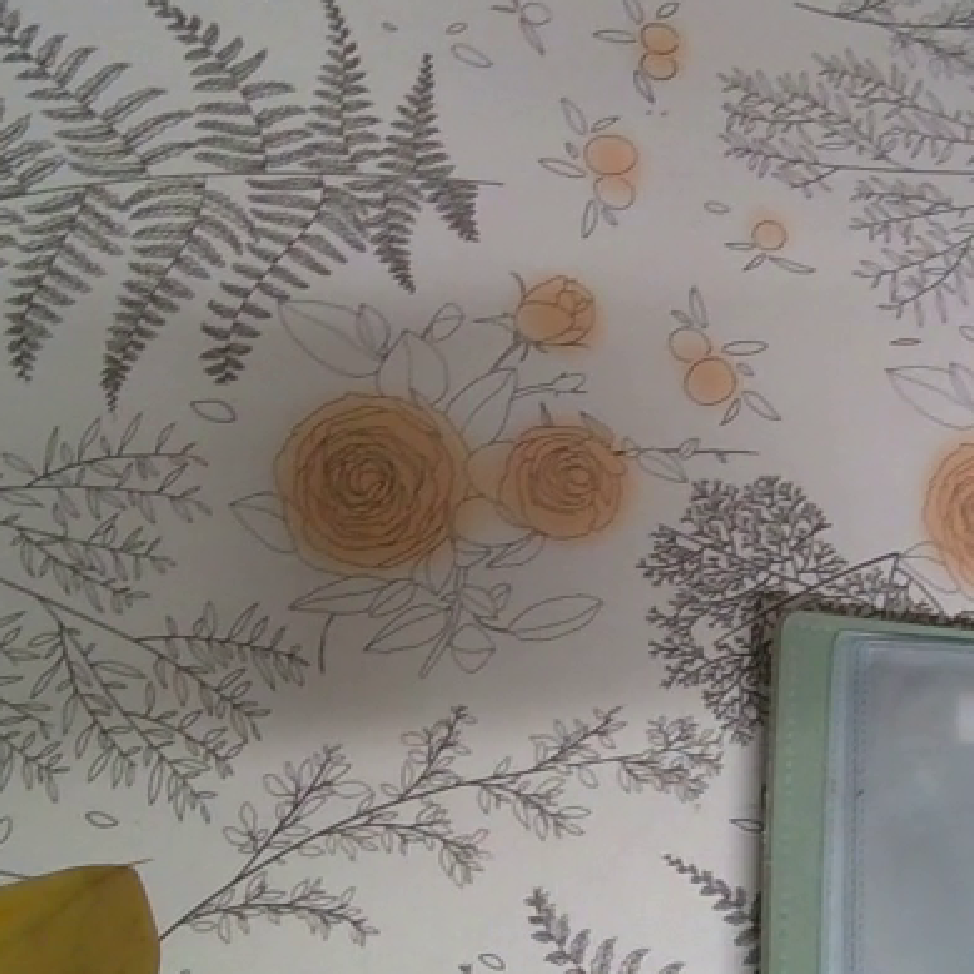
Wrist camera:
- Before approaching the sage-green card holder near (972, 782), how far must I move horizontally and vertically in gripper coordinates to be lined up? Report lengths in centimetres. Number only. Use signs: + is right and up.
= (7.5, -6.6)
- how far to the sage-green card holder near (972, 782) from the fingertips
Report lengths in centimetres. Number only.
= 14.0
